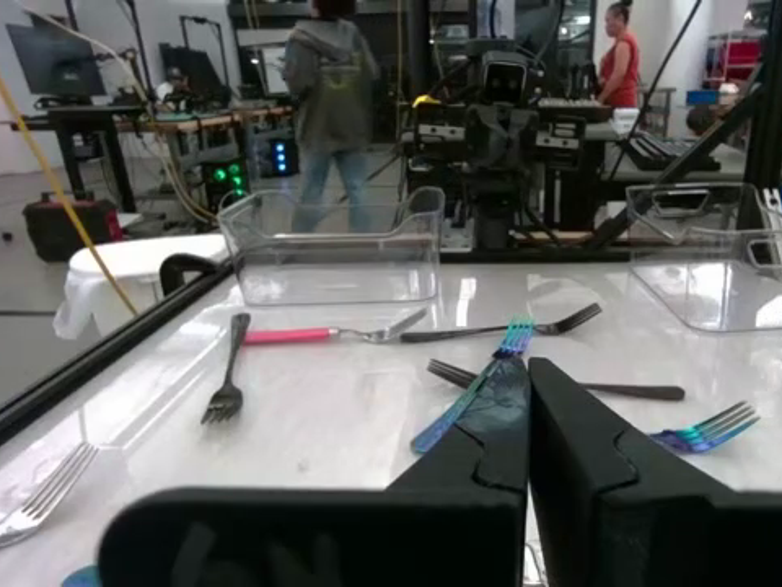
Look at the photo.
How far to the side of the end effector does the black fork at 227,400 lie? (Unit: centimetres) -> left: 20.2
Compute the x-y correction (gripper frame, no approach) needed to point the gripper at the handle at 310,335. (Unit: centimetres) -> left: 16.9 / down: 15.4
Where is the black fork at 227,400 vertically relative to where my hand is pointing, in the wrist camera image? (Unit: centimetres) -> down: 16.0
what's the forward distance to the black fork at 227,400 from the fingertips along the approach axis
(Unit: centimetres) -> 26.2
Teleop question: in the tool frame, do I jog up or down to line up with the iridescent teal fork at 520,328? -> down
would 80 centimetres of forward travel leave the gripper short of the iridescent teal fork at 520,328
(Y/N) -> N
